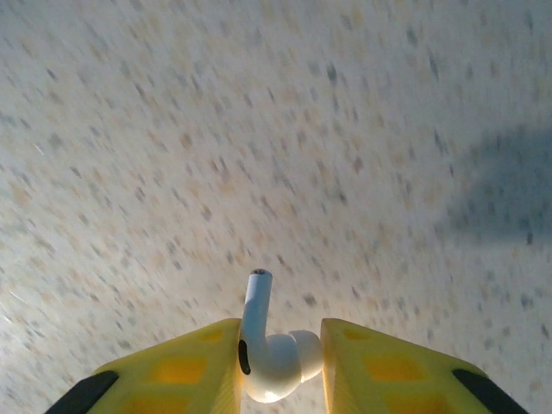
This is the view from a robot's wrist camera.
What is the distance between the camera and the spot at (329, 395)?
8.2 centimeters.
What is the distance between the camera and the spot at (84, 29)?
11.1 centimeters.
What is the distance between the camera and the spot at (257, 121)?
11.0 centimeters.
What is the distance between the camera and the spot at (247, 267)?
11.6 centimeters.
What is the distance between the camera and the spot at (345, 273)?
11.4 centimeters.
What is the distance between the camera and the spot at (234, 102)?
11.0 centimeters.
